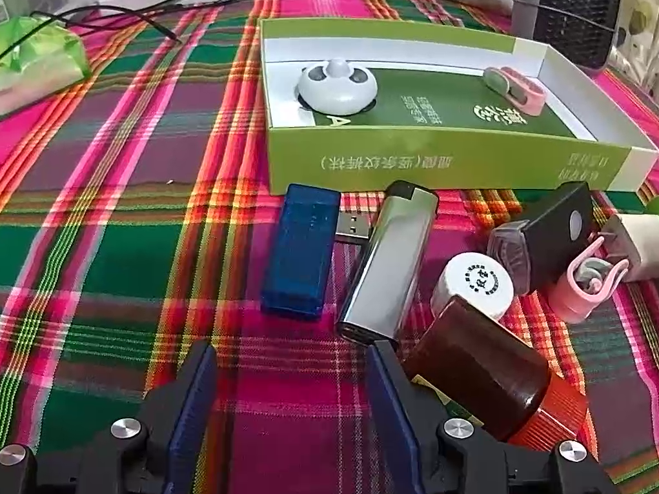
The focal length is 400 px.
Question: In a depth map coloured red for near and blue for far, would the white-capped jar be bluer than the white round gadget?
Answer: no

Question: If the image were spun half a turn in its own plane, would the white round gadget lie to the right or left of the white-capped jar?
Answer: right

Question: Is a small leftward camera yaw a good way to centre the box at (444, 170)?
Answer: no

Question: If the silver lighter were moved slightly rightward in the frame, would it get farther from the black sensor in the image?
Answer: no

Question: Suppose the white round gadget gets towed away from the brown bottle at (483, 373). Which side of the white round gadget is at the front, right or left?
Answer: left

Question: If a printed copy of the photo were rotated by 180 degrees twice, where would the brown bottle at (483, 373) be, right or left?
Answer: right

